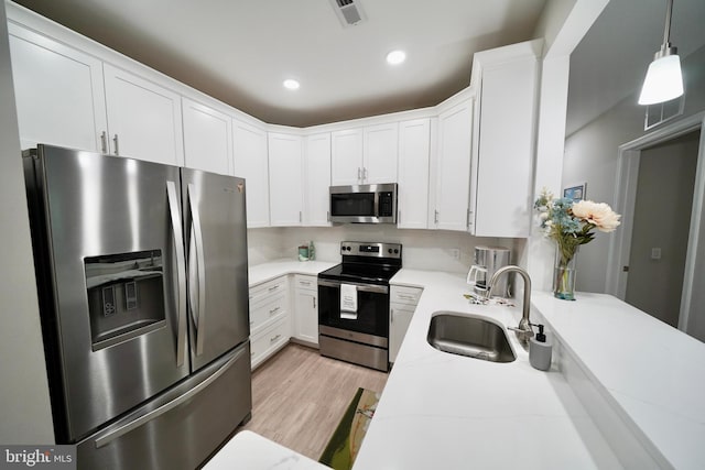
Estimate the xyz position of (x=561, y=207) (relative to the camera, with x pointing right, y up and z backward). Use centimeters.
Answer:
(112, 15, -124)

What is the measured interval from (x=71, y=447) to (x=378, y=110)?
10.4 feet

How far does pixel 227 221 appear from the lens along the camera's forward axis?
4.87ft

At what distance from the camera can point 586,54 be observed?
5.69 ft

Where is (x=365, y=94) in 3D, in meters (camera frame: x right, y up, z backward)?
(0.13, 1.39, -2.28)

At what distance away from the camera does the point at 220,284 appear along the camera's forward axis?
56.9 inches

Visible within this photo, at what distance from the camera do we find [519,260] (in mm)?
1672

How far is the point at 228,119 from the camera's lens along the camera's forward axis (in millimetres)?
2131

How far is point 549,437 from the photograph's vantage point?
641mm

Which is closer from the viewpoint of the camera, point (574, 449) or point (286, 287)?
point (574, 449)

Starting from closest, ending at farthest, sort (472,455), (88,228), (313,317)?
(472,455) → (88,228) → (313,317)

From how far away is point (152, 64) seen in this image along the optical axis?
1.82 meters

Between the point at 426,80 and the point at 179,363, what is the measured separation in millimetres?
2731

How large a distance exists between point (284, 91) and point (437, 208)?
1.85 m

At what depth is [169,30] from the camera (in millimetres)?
1479

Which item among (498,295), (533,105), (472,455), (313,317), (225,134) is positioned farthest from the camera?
(313,317)

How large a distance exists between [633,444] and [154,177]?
1874 millimetres

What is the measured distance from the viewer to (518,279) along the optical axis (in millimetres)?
1605

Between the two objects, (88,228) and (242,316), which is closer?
(88,228)

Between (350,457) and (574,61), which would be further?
(574,61)

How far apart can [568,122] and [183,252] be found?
14.6ft

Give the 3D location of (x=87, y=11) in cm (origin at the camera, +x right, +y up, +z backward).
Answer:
(-153, 129, -134)

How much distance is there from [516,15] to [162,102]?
237 cm
